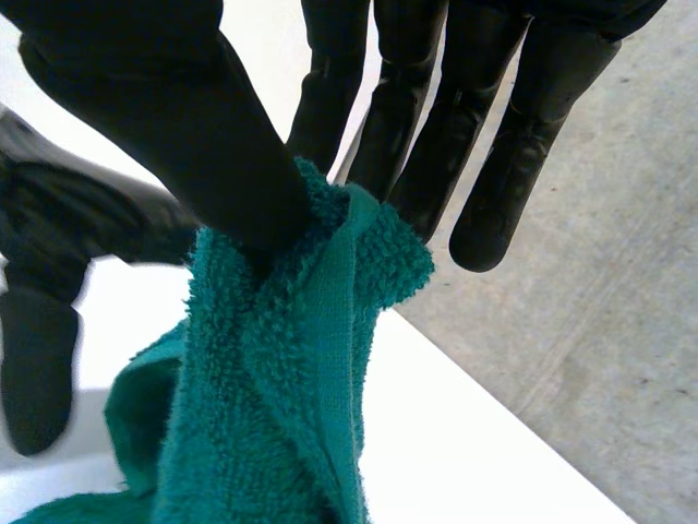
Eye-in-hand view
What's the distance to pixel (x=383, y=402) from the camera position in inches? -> It's 21.2 inches away.
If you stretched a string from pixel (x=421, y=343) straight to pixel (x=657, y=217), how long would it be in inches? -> roughly 15.2 inches
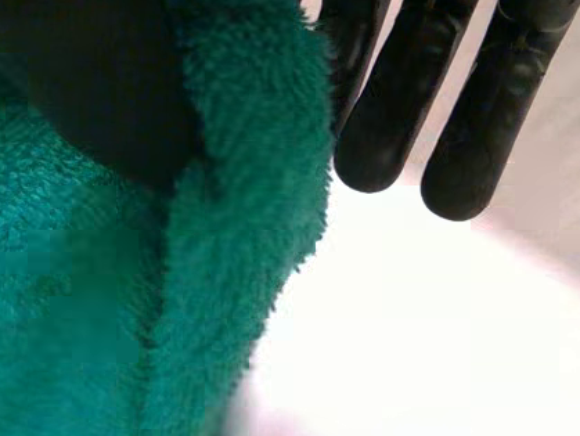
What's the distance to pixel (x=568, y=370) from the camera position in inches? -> It's 15.2 inches away.
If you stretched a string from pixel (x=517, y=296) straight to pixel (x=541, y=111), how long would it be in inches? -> roughly 8.0 inches
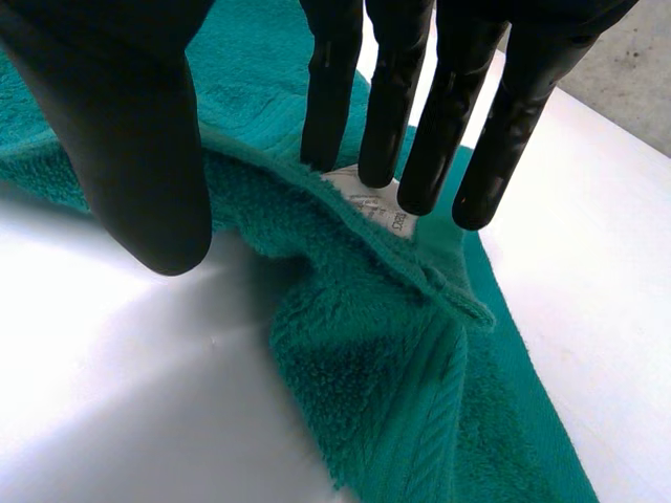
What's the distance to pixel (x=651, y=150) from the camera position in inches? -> It's 21.1 inches away.
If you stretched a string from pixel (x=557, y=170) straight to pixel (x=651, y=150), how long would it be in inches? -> roughly 9.3 inches
